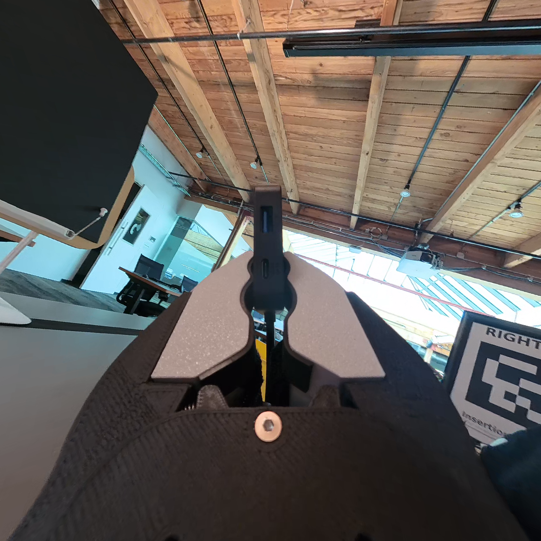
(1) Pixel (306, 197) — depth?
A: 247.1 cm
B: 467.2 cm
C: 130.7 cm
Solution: B
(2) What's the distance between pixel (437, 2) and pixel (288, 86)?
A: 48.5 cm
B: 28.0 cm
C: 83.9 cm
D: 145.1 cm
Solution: D
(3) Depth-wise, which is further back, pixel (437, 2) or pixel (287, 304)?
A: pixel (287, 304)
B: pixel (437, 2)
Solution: B
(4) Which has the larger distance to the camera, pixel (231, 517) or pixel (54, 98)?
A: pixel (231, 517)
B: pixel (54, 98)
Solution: B
